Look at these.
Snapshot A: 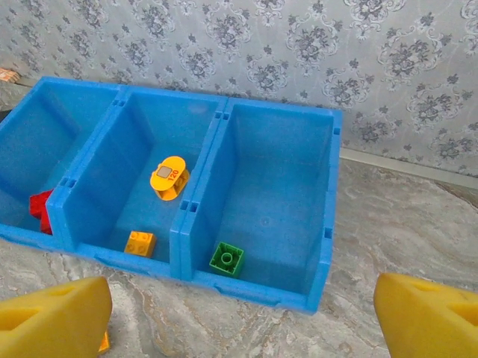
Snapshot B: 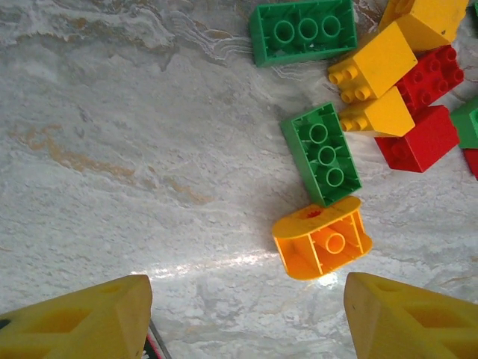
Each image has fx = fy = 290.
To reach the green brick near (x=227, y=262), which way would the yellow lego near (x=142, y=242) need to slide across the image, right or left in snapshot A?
Right

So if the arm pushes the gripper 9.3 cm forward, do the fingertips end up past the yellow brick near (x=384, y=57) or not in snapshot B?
No

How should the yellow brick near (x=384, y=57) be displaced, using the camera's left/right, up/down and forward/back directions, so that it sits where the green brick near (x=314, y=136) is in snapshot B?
4.1 cm left / 4.8 cm down / 1.4 cm forward

